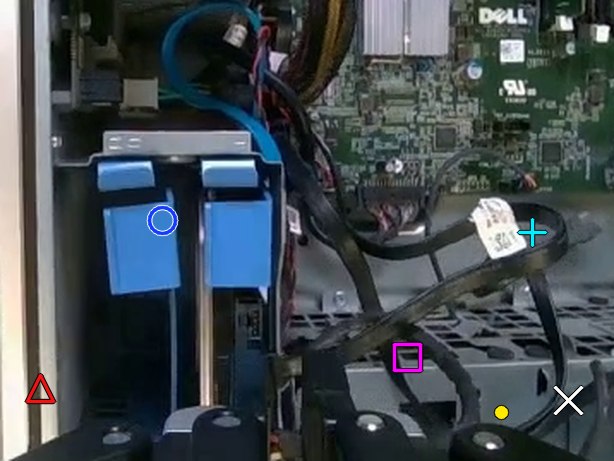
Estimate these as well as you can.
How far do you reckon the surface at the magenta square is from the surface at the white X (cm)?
6.2 cm
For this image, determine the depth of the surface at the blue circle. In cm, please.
20.0 cm
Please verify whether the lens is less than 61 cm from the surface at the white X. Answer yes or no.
yes
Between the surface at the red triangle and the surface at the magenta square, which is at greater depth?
the surface at the magenta square
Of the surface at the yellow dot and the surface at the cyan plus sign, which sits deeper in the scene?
the surface at the cyan plus sign
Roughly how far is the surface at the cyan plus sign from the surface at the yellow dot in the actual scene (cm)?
12.2 cm
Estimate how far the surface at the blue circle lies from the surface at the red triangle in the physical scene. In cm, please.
5.9 cm
